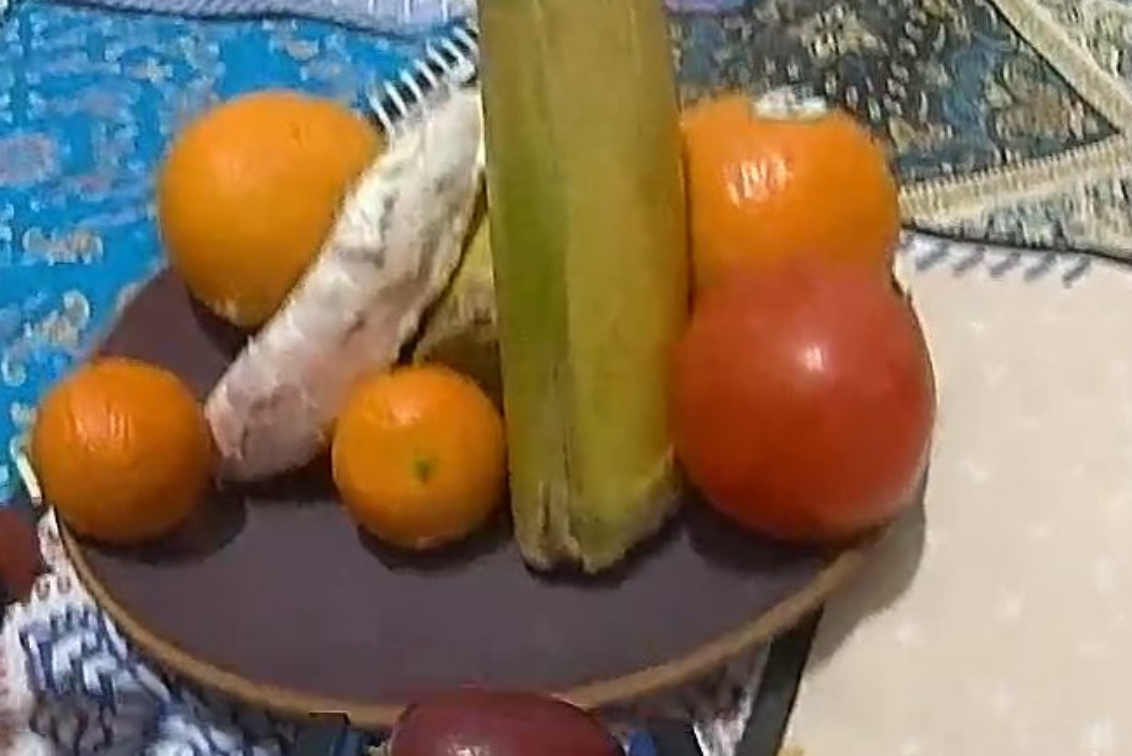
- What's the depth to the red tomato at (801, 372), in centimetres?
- 17.1 cm
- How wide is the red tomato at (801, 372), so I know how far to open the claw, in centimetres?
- 4.6 cm
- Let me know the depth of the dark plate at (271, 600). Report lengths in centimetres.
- 20.9 cm
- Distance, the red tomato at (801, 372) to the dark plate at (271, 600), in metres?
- 0.109 m
